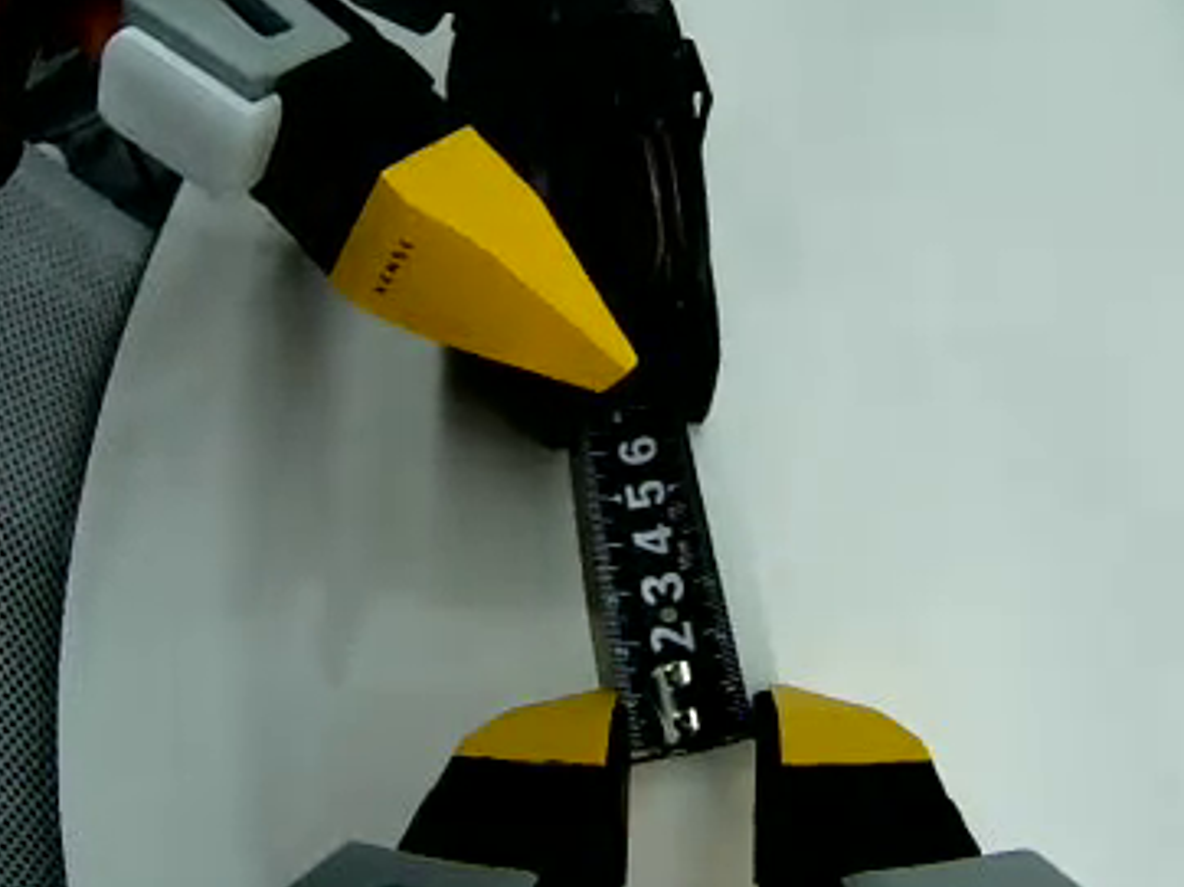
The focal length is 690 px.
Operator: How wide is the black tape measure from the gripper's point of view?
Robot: 2.4 centimeters
